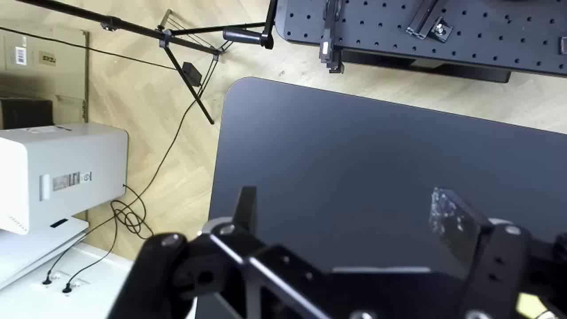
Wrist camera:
Prompt: Need depth of the spot at (529, 305) from the camera. Tell me briefly.
Response: Around 0.538 m.

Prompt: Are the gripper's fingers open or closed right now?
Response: They are open.

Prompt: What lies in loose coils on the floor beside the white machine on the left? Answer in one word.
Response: Cable

Prompt: From where this photo was taken, how far away is the point at (439, 282)? Tell me briefly.
Response: Around 0.092 m.

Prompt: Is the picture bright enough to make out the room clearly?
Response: Yes, the scene is brightly lit and easy to make out.

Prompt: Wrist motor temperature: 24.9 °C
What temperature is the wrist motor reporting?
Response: 24.9 °C

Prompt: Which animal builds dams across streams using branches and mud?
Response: The beaver

